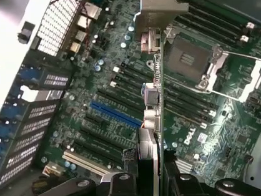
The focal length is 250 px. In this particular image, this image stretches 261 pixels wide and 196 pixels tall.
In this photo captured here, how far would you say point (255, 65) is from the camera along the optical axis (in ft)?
0.999

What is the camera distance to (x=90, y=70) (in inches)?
14.04

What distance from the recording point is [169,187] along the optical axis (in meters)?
0.115

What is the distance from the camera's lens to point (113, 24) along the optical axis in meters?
0.346

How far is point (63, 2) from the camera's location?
27.0cm

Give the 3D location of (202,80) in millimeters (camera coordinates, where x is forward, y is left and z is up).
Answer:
(347, -103, 25)

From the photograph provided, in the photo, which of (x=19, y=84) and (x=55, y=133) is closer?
(x=19, y=84)

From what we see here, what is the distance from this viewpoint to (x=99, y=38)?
1.158 feet

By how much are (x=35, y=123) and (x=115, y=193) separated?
0.230 meters

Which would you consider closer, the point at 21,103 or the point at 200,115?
the point at 21,103

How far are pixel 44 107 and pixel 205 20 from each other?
25.2 cm

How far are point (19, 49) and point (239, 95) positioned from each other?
0.953 ft

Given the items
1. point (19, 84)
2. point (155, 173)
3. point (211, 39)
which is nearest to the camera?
point (155, 173)

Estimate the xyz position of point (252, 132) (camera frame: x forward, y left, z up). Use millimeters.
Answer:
(352, -177, -50)

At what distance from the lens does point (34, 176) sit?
34.1 cm

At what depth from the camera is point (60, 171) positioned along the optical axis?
345 mm

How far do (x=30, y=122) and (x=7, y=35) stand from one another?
0.566 ft
